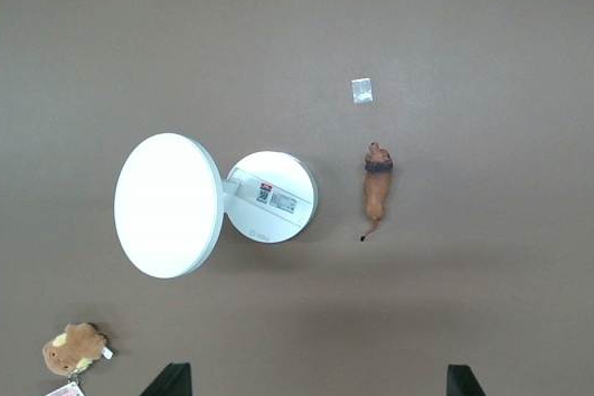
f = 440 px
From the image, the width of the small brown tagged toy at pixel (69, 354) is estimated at 5.5 cm.
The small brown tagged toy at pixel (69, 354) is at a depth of 59.2 cm.
